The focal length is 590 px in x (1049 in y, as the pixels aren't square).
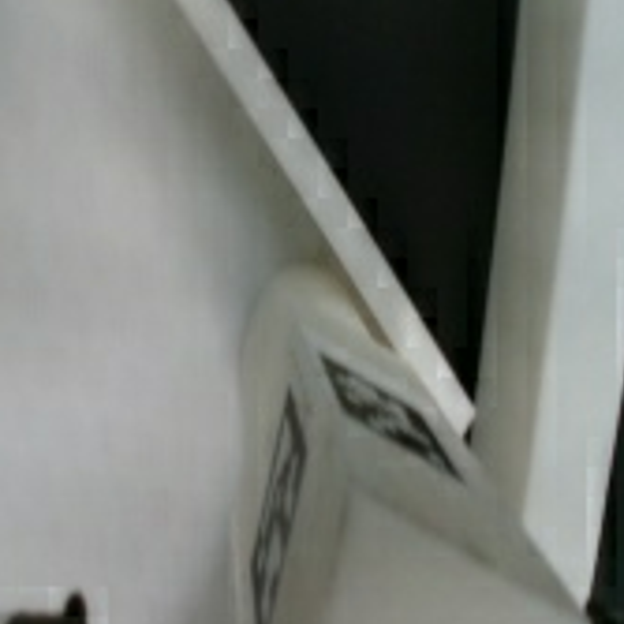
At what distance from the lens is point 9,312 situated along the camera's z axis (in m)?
0.139

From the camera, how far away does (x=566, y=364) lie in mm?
136

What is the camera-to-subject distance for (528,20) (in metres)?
0.147

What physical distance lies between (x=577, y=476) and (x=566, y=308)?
24mm

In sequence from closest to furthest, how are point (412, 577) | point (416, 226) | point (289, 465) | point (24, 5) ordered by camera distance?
point (412, 577), point (289, 465), point (24, 5), point (416, 226)

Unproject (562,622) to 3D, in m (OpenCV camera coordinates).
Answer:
(0.028, 0.020, 0.067)

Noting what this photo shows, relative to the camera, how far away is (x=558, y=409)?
0.137 m

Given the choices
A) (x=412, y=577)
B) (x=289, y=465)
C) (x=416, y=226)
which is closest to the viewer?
(x=412, y=577)

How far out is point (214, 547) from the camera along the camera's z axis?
6.09 inches

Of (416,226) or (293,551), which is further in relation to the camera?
(416,226)

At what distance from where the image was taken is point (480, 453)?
0.157 meters

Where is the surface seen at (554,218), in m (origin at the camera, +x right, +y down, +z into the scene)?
(0.054, -0.012, 0.134)

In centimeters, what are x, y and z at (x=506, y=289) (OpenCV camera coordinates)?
(4.9, -0.3, 15.0)

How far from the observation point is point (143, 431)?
14.8 centimetres

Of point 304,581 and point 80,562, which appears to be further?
point 80,562

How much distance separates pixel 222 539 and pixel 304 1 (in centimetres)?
8.0

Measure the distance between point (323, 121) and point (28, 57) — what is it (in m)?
0.069

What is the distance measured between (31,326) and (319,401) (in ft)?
0.297

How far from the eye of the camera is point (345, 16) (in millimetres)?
146

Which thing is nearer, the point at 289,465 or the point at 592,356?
the point at 289,465

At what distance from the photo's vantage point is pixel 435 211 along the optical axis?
0.156 meters

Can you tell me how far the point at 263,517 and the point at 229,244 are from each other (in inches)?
2.19

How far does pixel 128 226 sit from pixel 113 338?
1.6 cm
